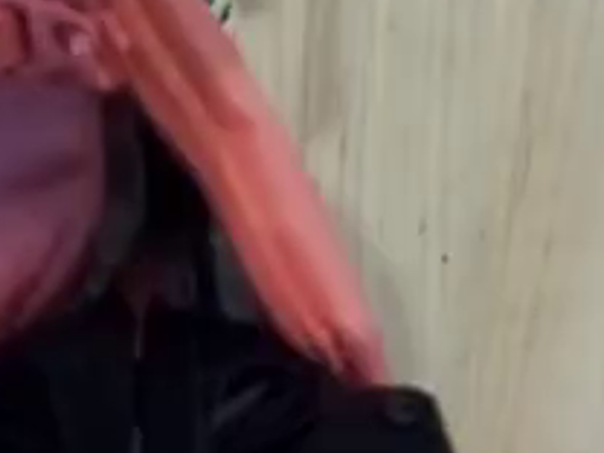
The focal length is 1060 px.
Find the distance between the spot at (45, 166) and the camera. [centimeters] -> 18.6 cm.
If you stretched a string from the spot at (570, 137) straight to the spot at (413, 373), how long would it be in centimeters? -> 7.2 cm.
Give me the range from the camera to the spot at (570, 137). [centimeters] -> 28.1 cm.
How far does the spot at (529, 137) lie from the point of view of this shot in centimeters? -> 27.7 cm.
